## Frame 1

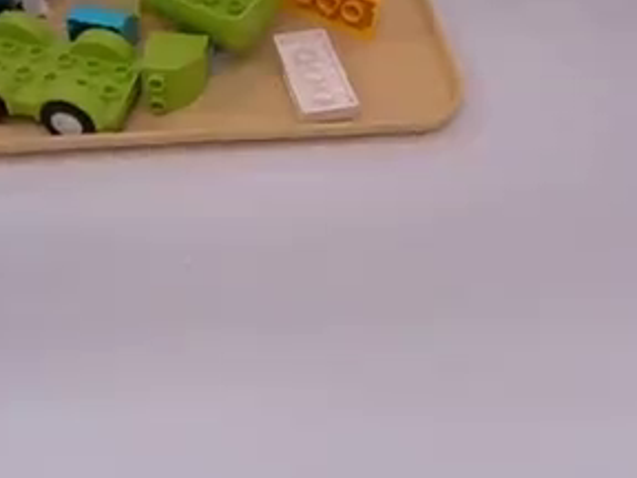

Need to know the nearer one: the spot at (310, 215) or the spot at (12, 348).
Should be the spot at (12, 348).
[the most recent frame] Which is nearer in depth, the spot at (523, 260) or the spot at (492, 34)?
That would be the spot at (523, 260).
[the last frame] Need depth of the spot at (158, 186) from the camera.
The camera is 44cm from the spot at (158, 186).
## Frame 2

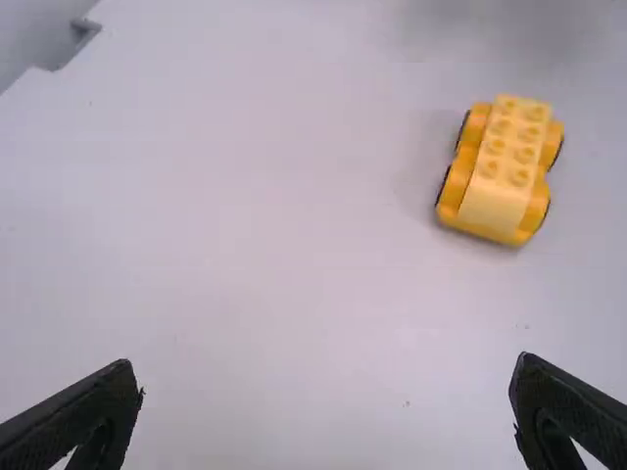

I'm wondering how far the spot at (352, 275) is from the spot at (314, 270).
Best guess: 2cm.
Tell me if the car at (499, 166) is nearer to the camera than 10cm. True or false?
False.
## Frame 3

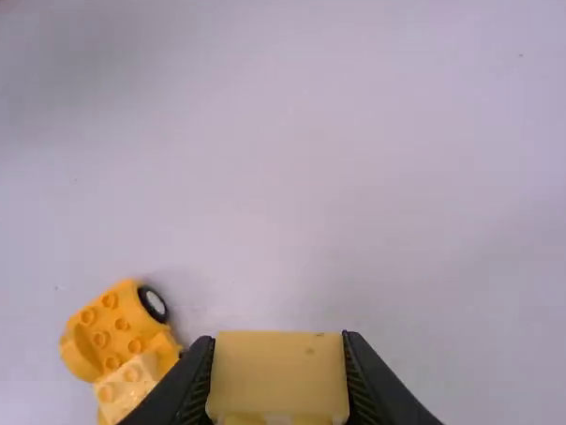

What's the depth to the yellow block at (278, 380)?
Somewhere near 8cm.
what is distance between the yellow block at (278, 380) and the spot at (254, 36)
It's about 26cm.
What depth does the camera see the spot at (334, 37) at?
Maybe 27cm.
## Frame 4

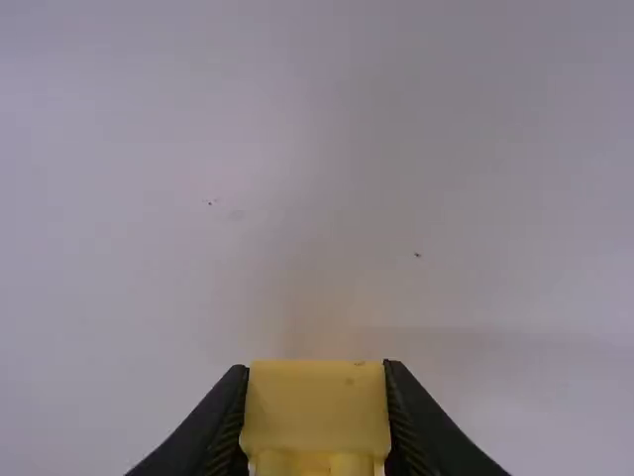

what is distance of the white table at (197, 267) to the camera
I'd estimate 12cm.
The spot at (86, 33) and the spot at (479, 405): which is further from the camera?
The spot at (479, 405) is further.
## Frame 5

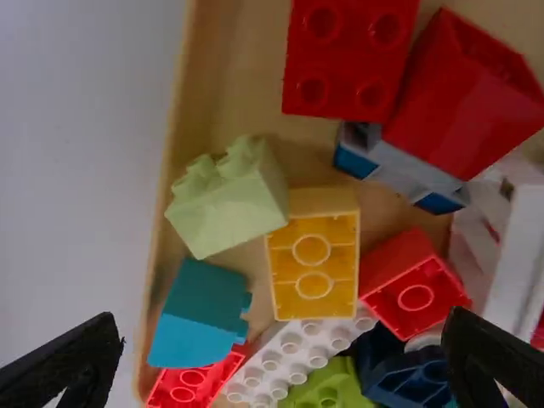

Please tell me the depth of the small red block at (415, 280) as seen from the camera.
The camera is 12cm from the small red block at (415, 280).
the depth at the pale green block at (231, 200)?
I'd say 10cm.
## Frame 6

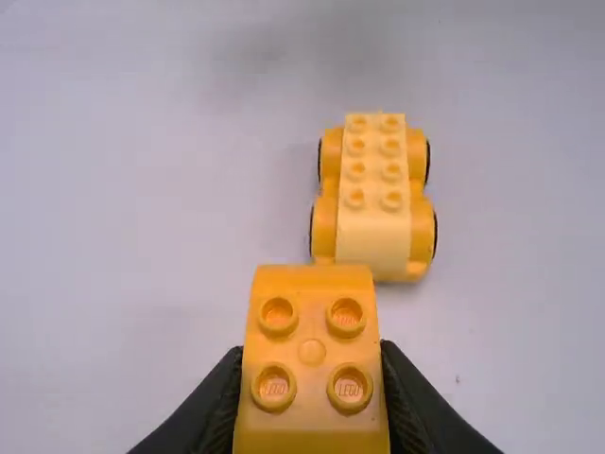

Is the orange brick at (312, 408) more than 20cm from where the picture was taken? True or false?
False.
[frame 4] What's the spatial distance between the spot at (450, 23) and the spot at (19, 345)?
The distance is about 17cm.
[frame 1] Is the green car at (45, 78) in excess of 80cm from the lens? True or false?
False.
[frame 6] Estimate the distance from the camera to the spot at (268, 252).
20cm from the camera.
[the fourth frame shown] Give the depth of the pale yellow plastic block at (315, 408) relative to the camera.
8cm from the camera.
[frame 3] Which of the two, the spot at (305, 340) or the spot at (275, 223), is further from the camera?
The spot at (275, 223) lies farther out.
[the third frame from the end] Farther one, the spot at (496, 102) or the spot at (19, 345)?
The spot at (19, 345) is further.
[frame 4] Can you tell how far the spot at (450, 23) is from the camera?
The camera is 9cm from the spot at (450, 23).
